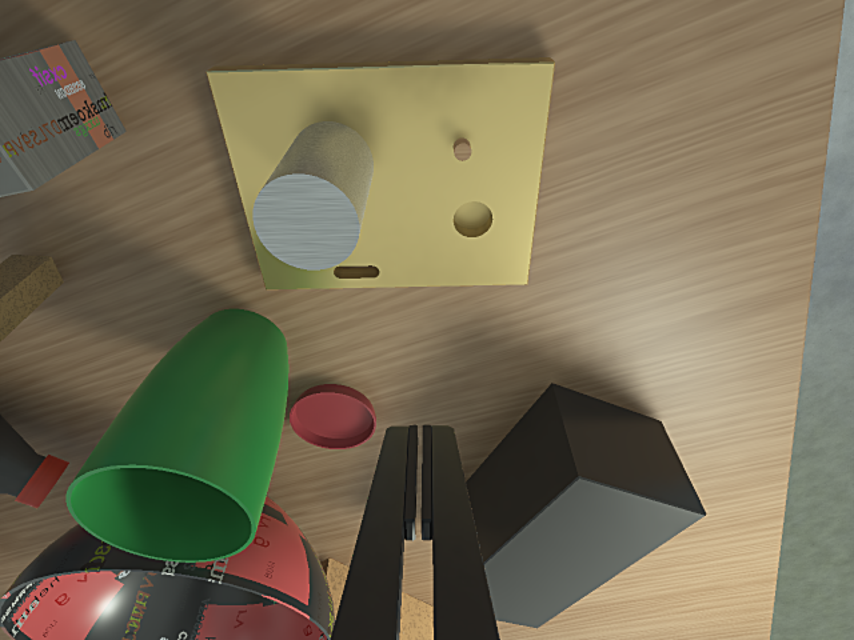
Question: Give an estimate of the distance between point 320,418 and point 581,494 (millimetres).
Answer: 161 mm

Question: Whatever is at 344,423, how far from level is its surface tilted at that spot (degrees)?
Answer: 0 degrees

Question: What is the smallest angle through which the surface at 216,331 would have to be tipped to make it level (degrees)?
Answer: 79 degrees

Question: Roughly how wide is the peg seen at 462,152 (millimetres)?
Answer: 7 mm

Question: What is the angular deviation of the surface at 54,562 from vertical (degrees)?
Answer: 5 degrees

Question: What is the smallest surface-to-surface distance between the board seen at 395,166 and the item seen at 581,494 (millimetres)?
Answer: 81 mm

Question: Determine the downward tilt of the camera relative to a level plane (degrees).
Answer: 52 degrees

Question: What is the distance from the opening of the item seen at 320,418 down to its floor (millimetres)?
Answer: 7 mm

